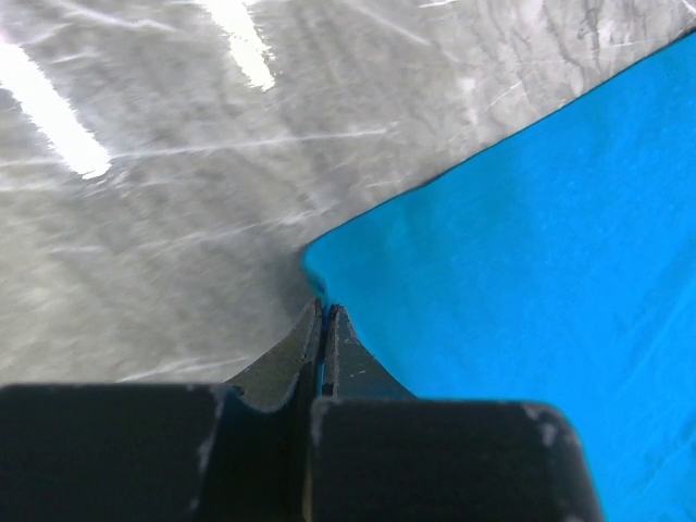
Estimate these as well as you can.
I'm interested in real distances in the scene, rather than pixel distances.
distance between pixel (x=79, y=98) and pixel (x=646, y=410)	46.2 cm
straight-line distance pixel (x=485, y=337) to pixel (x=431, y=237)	8.6 cm
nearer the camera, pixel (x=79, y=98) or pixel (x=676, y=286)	pixel (x=79, y=98)
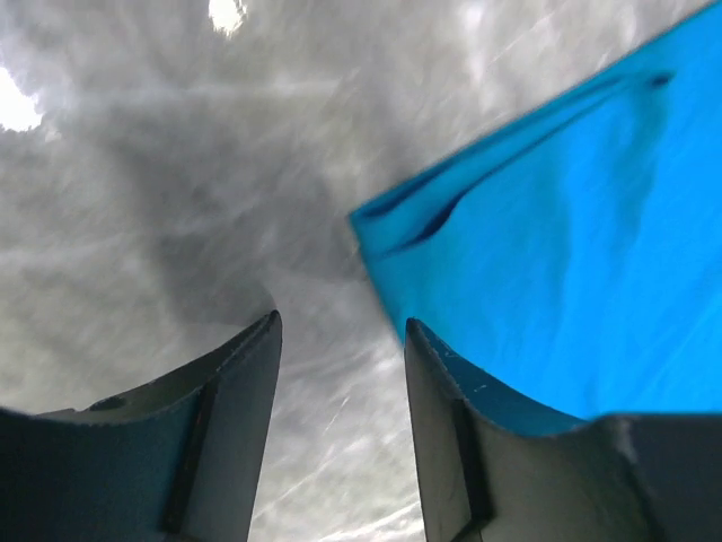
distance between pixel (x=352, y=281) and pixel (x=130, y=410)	9.5 cm
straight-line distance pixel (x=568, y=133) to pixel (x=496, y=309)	7.5 cm
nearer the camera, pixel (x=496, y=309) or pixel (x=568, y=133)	pixel (x=568, y=133)
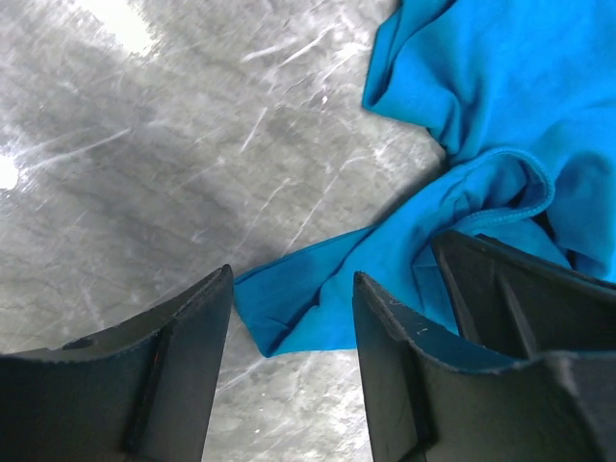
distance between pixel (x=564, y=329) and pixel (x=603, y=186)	12.8 cm
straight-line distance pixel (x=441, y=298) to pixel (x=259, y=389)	11.9 cm
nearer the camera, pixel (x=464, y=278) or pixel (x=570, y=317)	pixel (x=570, y=317)
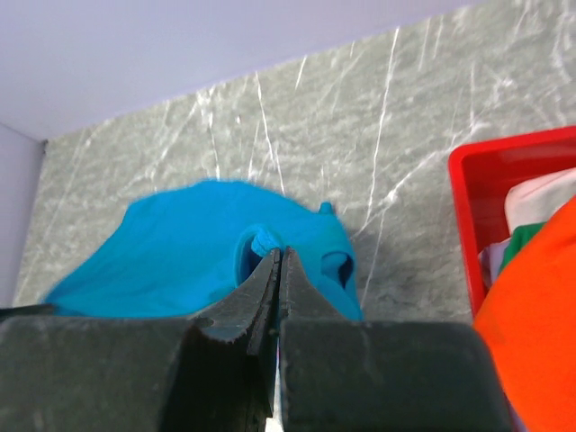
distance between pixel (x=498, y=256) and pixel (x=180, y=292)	39.2 cm
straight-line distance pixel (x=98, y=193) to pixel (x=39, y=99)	21.7 cm
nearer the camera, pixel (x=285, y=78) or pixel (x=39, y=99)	pixel (x=285, y=78)
